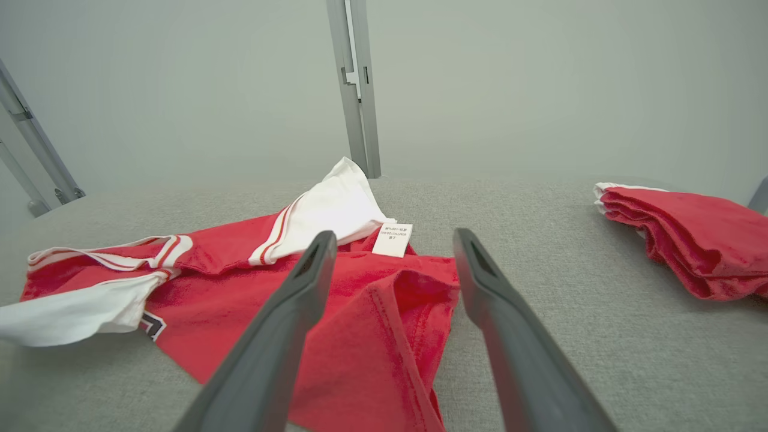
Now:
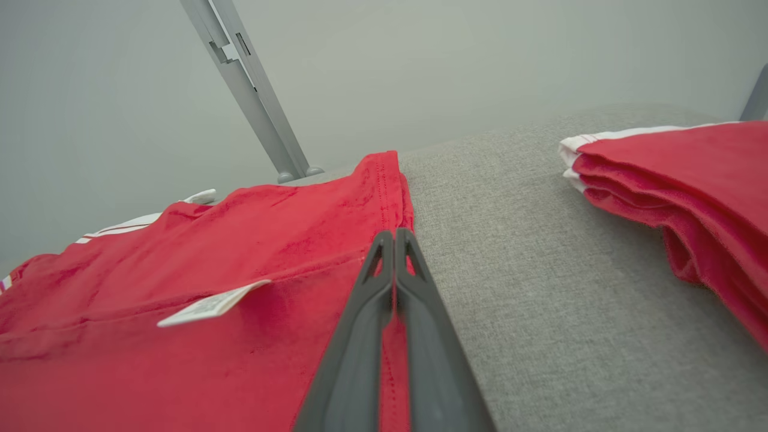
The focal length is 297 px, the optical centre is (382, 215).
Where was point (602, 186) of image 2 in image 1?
[616, 209]
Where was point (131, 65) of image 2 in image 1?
[275, 68]
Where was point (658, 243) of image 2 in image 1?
[642, 245]
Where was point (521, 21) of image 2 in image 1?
[575, 104]
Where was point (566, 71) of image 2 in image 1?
[603, 148]
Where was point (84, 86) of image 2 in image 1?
[232, 74]
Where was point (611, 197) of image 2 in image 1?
[619, 214]
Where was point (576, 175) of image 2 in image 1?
[602, 203]
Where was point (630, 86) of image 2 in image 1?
[652, 171]
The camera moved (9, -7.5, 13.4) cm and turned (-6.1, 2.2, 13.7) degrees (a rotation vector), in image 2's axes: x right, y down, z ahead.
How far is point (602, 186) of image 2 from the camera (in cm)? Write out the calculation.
Same point in image 1: (616, 209)
Lens distortion: small
With the camera's turn undone = (616, 209) rotated by (6.1, -2.2, -13.7) degrees = (590, 125)
Parallax in y = 125 - 186 = -61 px
Pixels from centre = 125 - 215 = -90 px
Depth = (focal length × move down - pixels from centre × move ahead) / parallax = (297 × (-7.5) - (-90) × 13.4) / (-61) = (-2227.5 - (-1206)) / (-61) = -1021.5 / (-61) = 16.7 cm
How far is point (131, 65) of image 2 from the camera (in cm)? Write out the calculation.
Same point in image 1: (275, 68)
Lens distortion: too large to triangulate
Depth ≈ 51.3 cm
